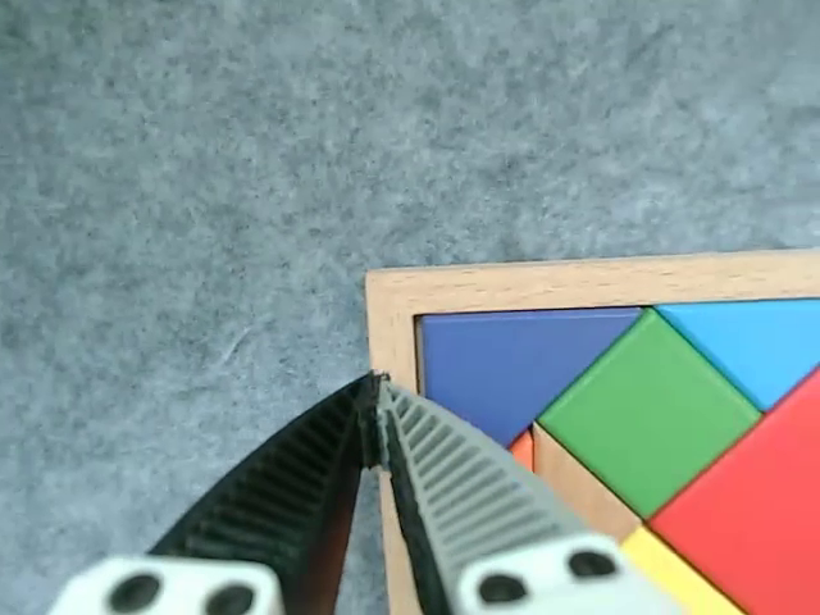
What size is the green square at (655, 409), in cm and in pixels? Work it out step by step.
Real size ≈ 3.5 cm
Edges: (594, 472), (705, 360)
Size in the image = √((705 - 594)² + (472 - 360)²) = 158 px
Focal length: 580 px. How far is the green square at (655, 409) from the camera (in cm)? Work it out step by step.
Distance from the camera = focal length · real size / size in the image = 580 · 3.5 / 158 = 12.8 cm
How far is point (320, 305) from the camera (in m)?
0.141
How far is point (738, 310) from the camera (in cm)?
12.6
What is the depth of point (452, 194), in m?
0.134
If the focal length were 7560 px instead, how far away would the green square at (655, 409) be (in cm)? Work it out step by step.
Distance from the camera = focal length · real size / size in the image = 7560 · 3.5 / 158 = 167.5 cm
